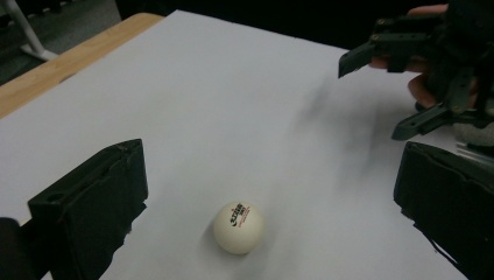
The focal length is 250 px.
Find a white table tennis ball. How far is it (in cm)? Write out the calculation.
Location: (239, 219)
Edge pixels: (220, 246), (256, 210)
Size in pixels = sqrt((256 - 220)^2 + (246 - 210)^2) = 51 px
True size: about 3.8 cm
Depth = focal length * true size / size in pixels = 250 * 3.8 / 51 = 18.6 cm
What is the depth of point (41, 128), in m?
0.28
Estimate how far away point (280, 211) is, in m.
0.23
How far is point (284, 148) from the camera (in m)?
0.29
